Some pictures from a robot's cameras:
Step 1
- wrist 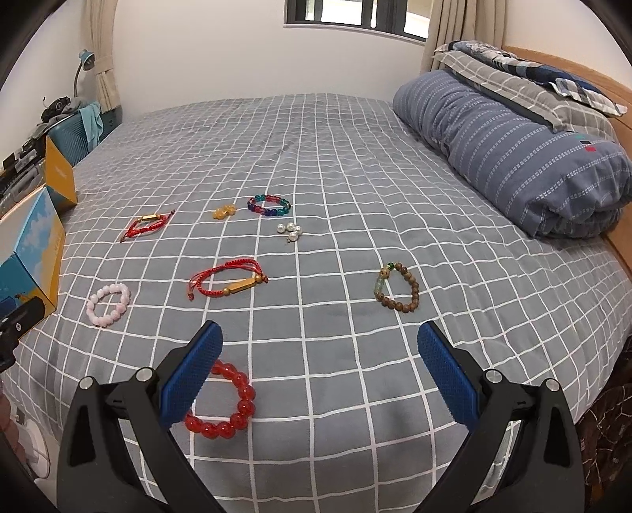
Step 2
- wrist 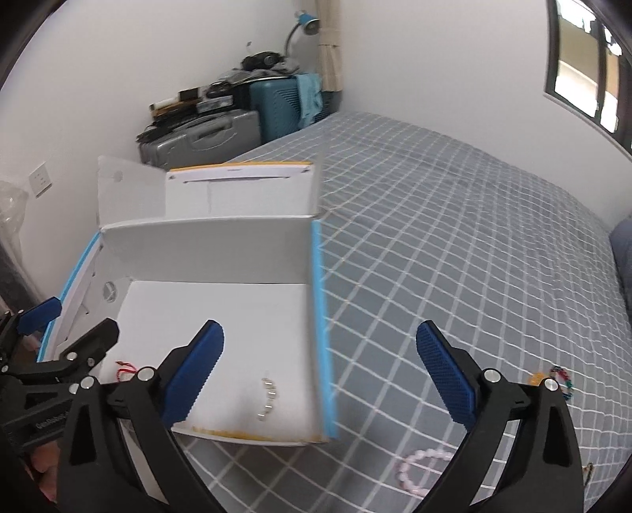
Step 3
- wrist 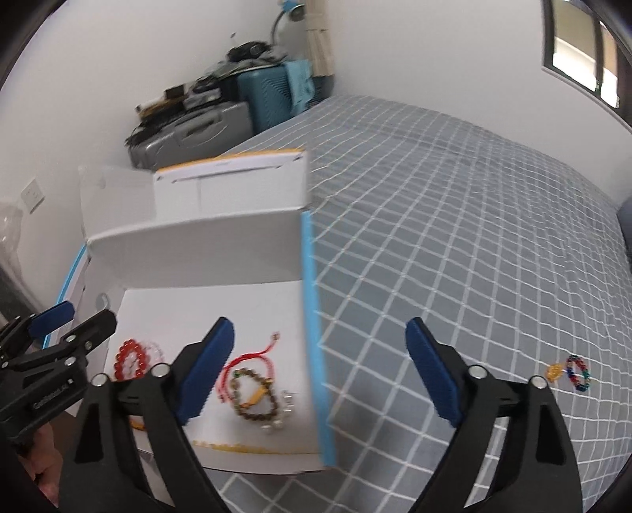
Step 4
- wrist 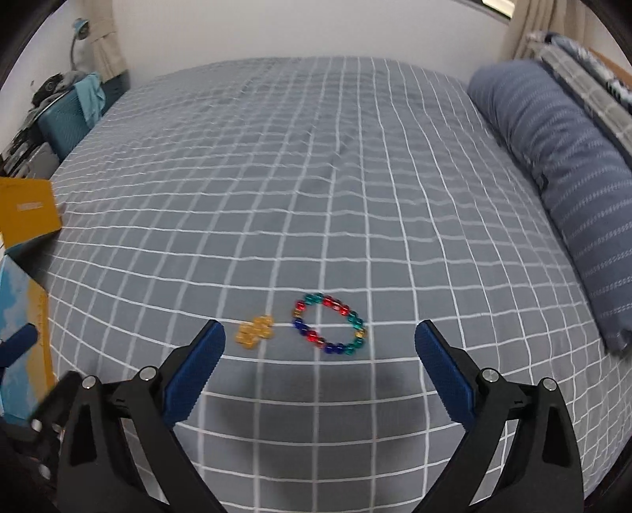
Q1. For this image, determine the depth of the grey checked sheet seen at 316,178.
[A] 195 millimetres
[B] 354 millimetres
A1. [B]

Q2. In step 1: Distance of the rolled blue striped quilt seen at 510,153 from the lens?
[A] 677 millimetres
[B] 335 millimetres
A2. [B]

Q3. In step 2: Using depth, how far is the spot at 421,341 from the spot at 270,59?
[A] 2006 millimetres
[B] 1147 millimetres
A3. [B]

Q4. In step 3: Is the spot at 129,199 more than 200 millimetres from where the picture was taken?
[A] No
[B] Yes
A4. [B]

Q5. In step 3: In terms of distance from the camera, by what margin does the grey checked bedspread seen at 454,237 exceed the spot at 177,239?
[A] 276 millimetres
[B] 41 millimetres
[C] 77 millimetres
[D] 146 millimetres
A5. [D]

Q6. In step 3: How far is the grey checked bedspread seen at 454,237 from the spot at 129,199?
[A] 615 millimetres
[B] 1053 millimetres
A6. [A]

